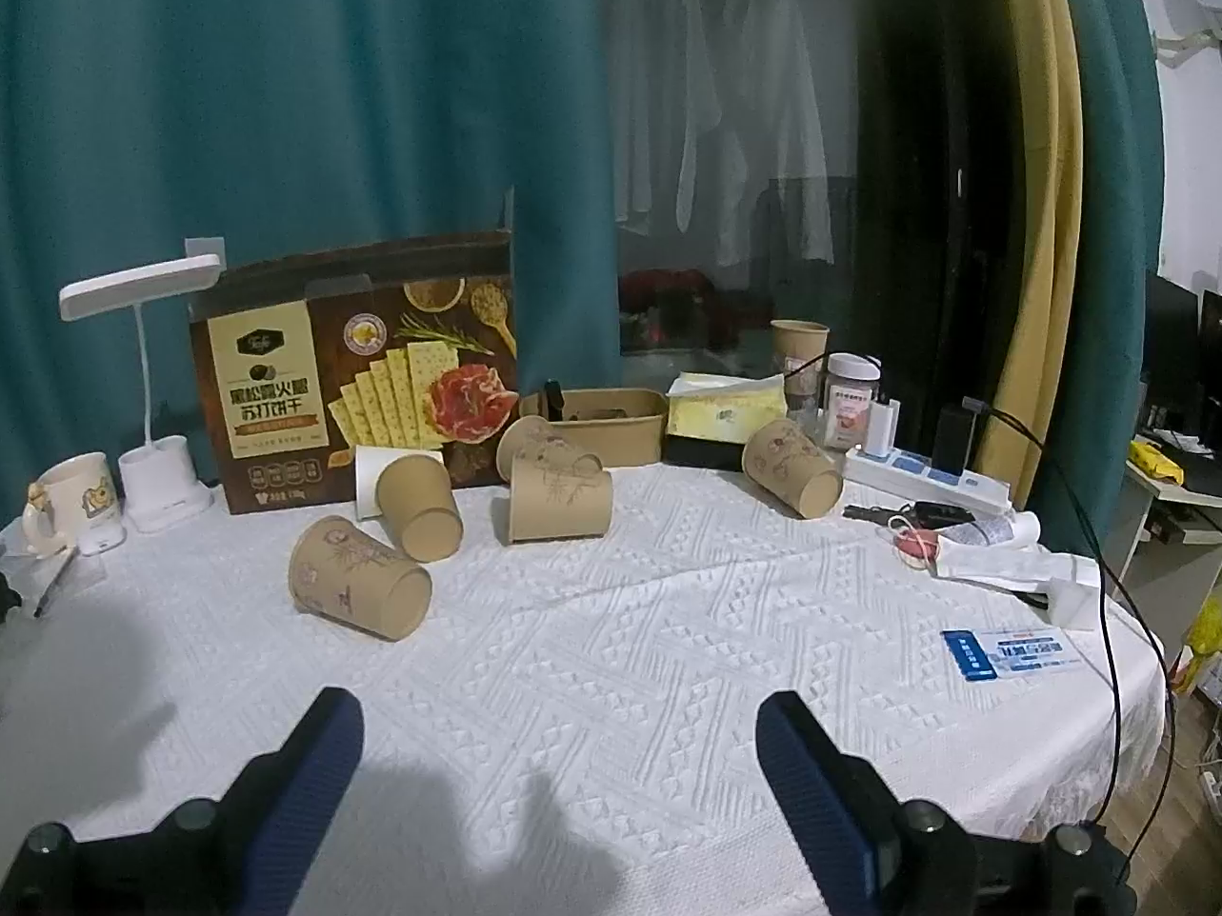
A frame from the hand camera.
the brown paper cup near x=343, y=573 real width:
60 millimeters
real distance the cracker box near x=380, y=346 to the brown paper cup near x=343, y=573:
255 millimeters
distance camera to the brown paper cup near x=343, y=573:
367 millimeters
